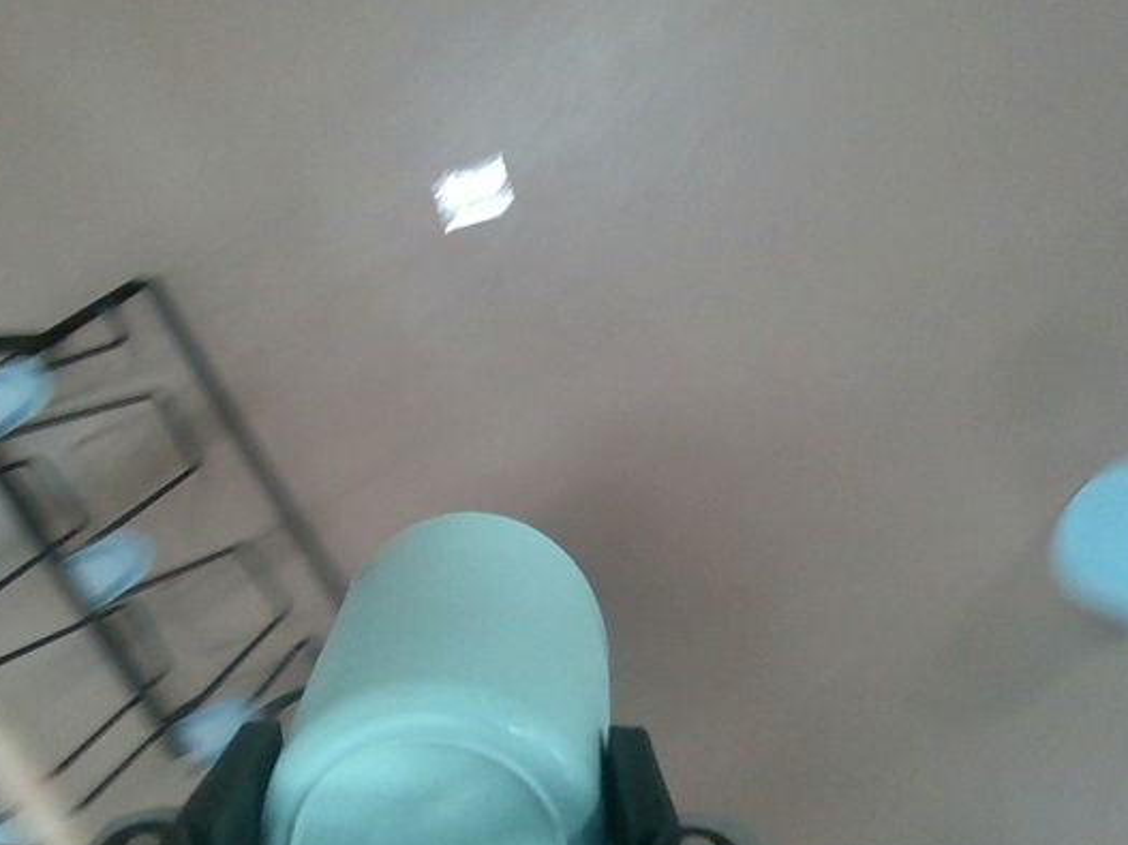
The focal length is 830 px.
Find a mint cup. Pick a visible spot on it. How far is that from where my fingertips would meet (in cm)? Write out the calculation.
Where the fingertips would meet: pixel (449, 764), depth ≈ 16.4 cm
Mint cup: pixel (435, 839), depth ≈ 12.2 cm
Forward = object depth - fingertip depth = 12.2 - 16.4 = -4.2 cm
Right of the fingertips ≈ 0.1 cm
Down from the fingertips ≈ -0.4 cm
Total distance = sqrt(forward^2 + right^2 + down^2) = sqrt((-4.2)^2 + 0.1^2 + (-0.4)^2) = 4.2 cm
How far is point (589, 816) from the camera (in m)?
0.12
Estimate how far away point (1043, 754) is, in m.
0.43
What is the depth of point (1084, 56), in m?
0.37
